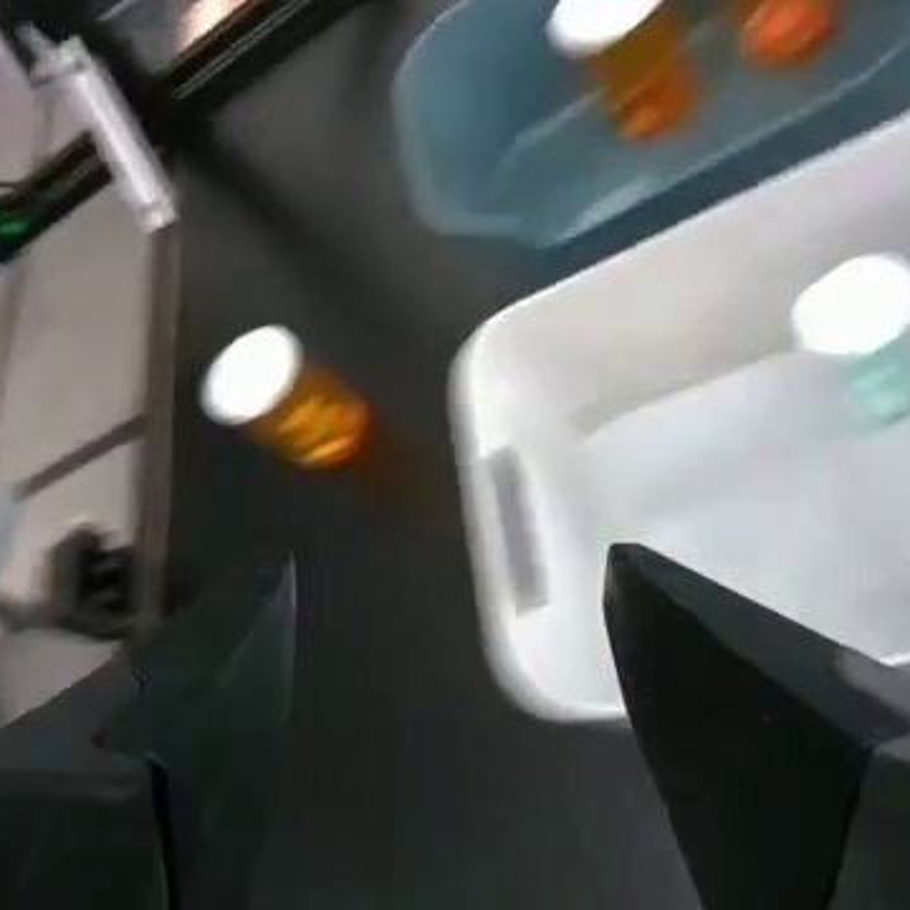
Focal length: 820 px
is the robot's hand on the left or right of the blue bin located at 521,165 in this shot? left
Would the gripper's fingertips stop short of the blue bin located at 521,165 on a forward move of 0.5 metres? no
